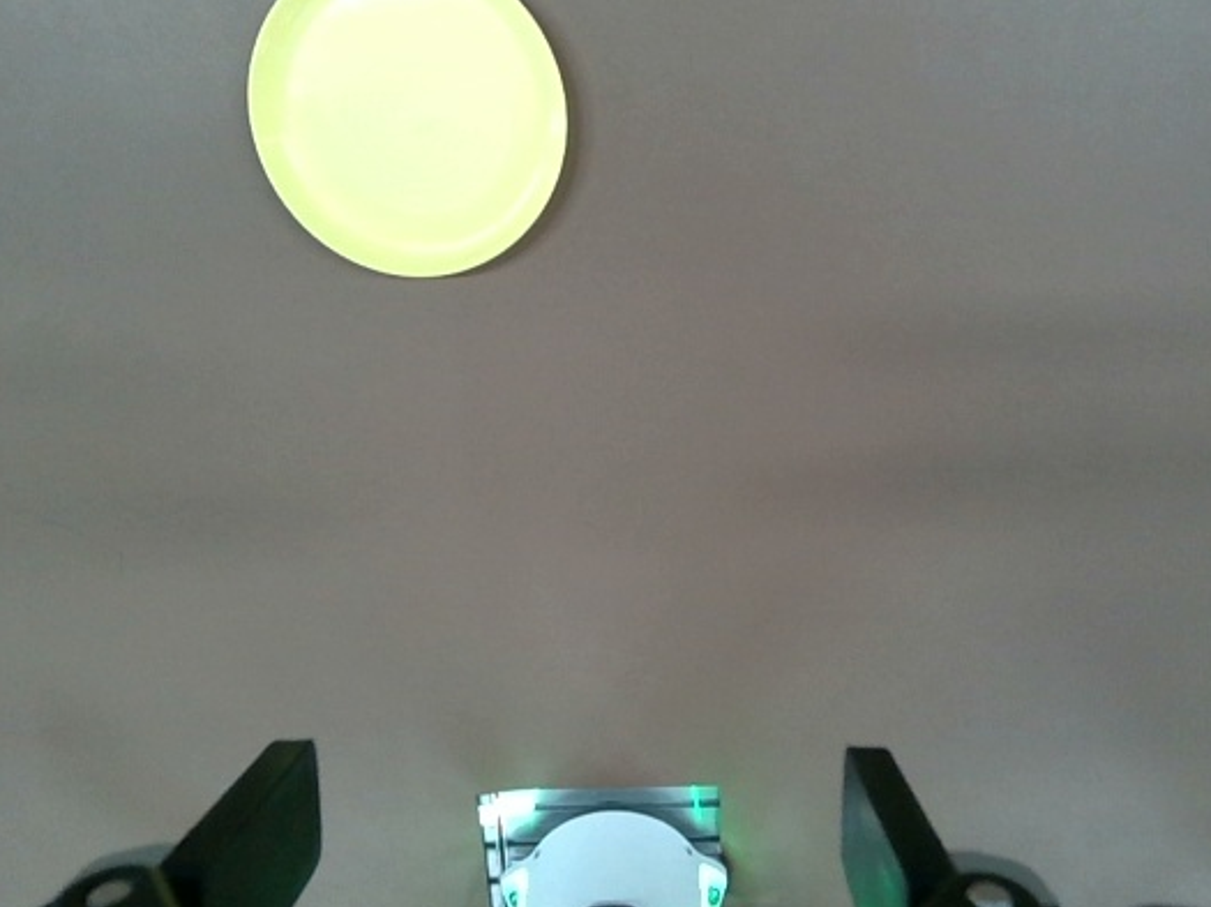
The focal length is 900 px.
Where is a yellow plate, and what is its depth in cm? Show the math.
Pixel: (404, 77)
Edge pixels: (250, 109), (566, 109)
Apparent size = 566 - 250 = 316 px
True size ≈ 18.5 cm
Depth = focal length * true size / apparent size = 900 * 18.5 / 316 = 52.7 cm
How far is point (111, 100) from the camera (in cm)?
52.9
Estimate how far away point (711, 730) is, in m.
0.702
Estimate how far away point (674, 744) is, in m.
0.707
